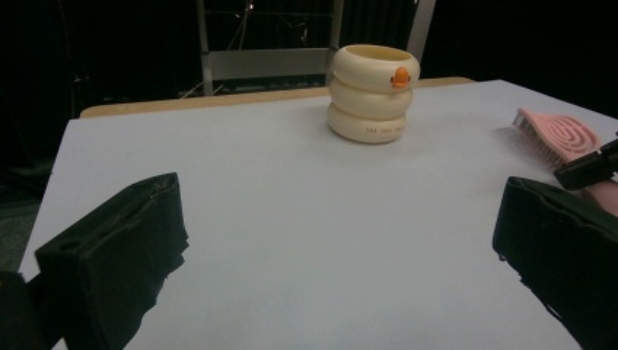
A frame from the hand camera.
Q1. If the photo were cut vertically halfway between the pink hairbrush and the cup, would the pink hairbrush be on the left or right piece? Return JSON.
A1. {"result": "right"}

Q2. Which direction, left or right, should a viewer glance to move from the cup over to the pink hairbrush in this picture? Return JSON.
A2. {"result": "right"}

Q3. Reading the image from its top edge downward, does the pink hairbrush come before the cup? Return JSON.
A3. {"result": "no"}

